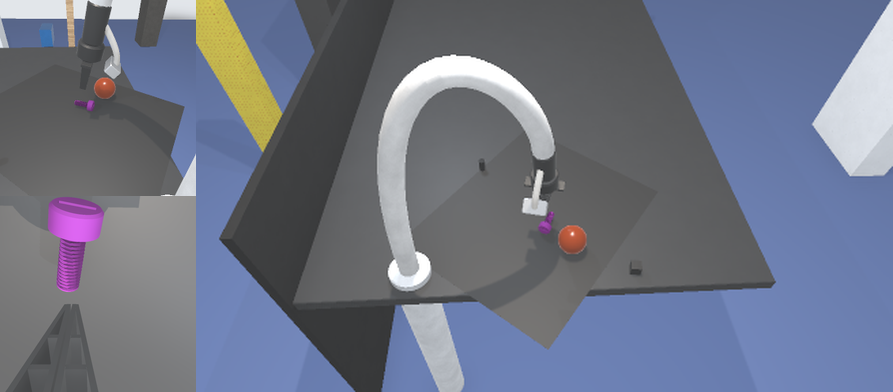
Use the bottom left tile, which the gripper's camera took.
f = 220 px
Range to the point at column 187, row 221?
roughly 138 mm
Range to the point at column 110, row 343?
roughly 213 mm
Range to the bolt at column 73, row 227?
roughly 111 mm
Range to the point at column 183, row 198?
roughly 129 mm
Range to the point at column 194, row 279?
roughly 164 mm
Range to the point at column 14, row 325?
roughly 201 mm
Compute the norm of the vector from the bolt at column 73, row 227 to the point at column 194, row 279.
roughly 103 mm
